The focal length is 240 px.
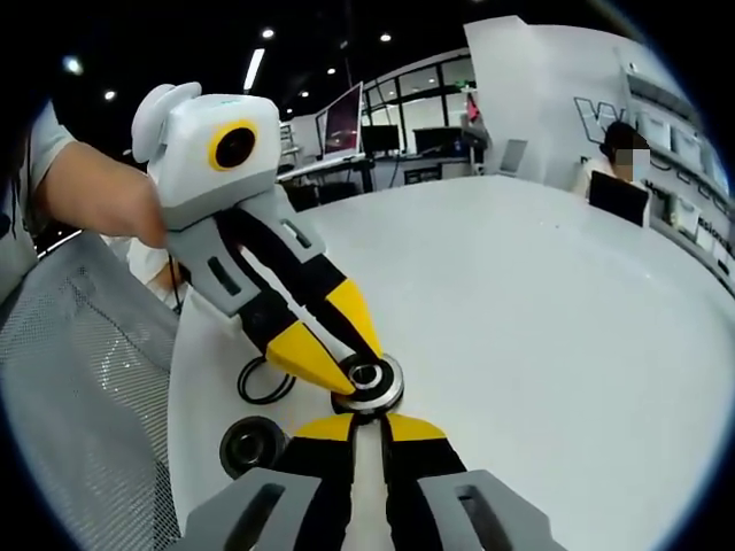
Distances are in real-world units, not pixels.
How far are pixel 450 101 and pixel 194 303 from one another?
3.74 m

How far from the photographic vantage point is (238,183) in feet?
0.29

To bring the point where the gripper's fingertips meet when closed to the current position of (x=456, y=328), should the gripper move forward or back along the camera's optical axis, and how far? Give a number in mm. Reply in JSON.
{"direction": "forward", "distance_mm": 55}

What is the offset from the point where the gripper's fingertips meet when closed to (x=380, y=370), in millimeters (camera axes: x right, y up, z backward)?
(2, 18, -6)

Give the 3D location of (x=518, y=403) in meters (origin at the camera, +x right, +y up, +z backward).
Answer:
(0.091, -0.068, -0.116)

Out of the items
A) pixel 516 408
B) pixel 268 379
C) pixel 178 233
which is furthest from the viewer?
pixel 268 379

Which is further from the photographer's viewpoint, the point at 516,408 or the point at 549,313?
the point at 549,313

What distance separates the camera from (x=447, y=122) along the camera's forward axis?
2.70 meters

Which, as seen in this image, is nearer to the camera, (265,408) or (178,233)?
(178,233)

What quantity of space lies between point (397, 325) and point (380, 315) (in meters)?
0.02

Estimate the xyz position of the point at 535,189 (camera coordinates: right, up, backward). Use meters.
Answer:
(0.579, 0.360, -0.644)

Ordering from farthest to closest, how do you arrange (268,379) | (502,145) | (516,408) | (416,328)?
(502,145)
(416,328)
(268,379)
(516,408)

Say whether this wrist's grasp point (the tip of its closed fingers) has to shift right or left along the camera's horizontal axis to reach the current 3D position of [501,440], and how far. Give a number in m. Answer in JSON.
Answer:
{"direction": "right", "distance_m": 0.068}

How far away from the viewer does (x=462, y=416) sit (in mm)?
119

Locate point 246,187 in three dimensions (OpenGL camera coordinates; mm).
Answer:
(-61, 52, -100)

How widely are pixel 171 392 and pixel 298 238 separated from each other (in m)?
0.17

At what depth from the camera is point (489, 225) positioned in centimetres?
36.3

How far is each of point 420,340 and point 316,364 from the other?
0.296 feet

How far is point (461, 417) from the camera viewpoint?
11.9 centimetres

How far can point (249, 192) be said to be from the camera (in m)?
0.11

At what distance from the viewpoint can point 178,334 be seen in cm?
21.1

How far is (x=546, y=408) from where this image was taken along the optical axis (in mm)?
108

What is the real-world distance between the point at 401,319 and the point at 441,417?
9.2cm

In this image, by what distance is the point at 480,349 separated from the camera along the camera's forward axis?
6.24 inches

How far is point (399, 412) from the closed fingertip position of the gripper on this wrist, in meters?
0.02

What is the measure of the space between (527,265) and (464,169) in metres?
2.28

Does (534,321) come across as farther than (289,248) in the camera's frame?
Yes
